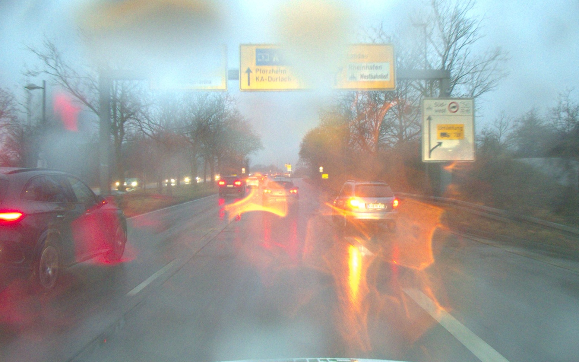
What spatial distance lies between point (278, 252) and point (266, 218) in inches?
60.7

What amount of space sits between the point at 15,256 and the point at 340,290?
17.1 meters

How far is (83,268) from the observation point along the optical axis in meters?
7.68

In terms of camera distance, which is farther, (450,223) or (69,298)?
(450,223)

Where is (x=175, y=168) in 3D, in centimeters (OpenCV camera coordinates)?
(-522, -40, 2133)

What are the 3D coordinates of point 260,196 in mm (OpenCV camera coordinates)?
(-1516, 801, 21940)

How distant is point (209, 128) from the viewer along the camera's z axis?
21.4 metres

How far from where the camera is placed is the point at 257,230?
2162cm

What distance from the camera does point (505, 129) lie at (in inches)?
835

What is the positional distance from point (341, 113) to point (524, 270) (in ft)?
33.2

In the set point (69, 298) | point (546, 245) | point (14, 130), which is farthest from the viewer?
point (14, 130)

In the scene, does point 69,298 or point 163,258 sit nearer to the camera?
point 69,298

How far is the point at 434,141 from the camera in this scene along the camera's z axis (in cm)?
2174

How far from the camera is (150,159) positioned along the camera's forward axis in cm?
2119

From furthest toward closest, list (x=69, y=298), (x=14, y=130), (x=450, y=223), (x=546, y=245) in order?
(x=14, y=130) > (x=450, y=223) > (x=546, y=245) > (x=69, y=298)

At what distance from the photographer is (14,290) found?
217 inches

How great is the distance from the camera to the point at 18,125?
20079 mm

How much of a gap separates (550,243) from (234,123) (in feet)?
45.4

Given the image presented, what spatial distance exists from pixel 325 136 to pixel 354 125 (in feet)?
4.46

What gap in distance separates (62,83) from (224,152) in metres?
14.1

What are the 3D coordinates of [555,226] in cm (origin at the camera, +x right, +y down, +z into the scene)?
(638, 112, 1190)

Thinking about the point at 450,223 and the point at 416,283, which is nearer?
the point at 450,223

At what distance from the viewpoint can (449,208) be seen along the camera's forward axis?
18041 mm
